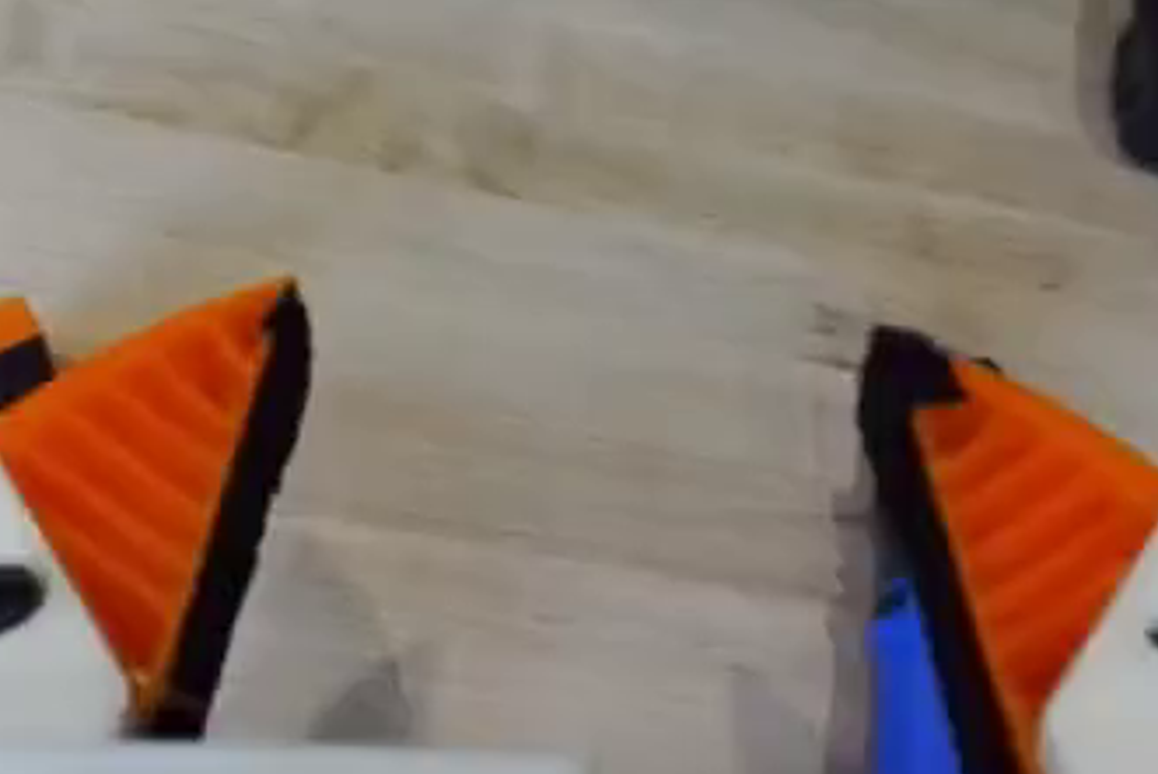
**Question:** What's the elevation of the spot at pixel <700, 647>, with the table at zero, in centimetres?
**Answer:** It's 0.0 cm up.

